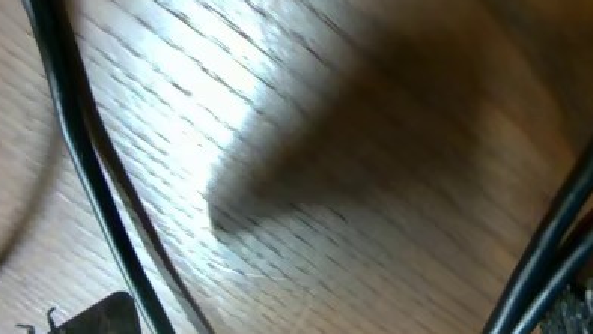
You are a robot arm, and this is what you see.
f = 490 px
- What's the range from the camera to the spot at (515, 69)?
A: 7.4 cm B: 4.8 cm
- A
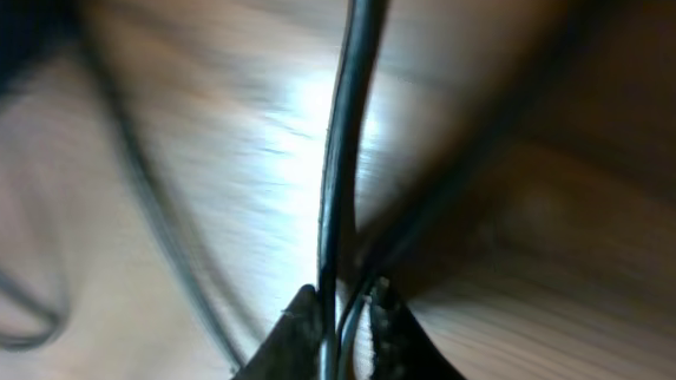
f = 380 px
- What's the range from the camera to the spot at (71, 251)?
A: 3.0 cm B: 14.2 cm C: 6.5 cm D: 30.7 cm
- B
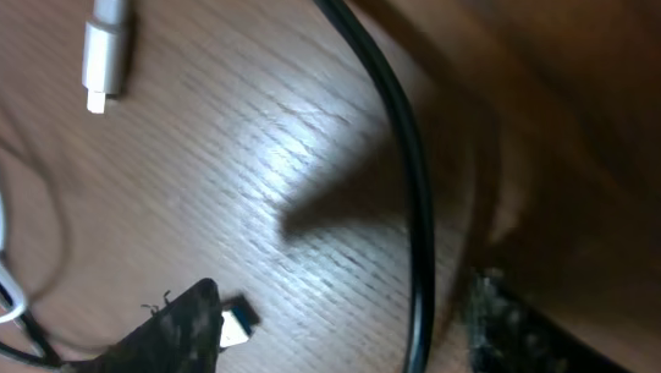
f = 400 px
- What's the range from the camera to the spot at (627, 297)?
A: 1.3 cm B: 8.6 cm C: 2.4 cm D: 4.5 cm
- B
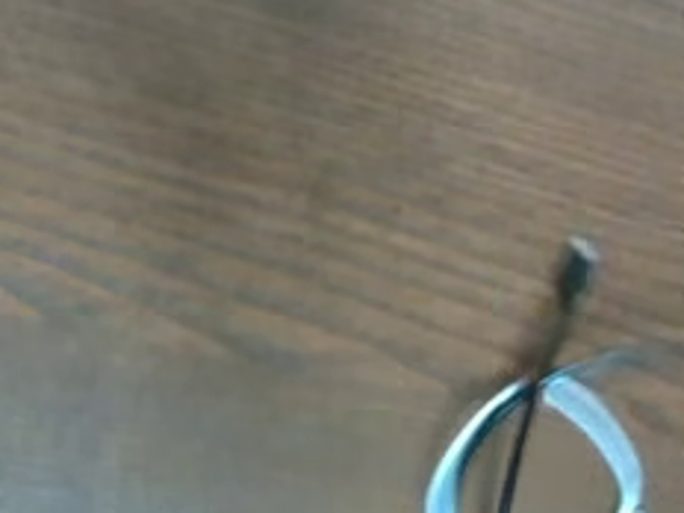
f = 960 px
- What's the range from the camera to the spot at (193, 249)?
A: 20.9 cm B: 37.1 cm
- B
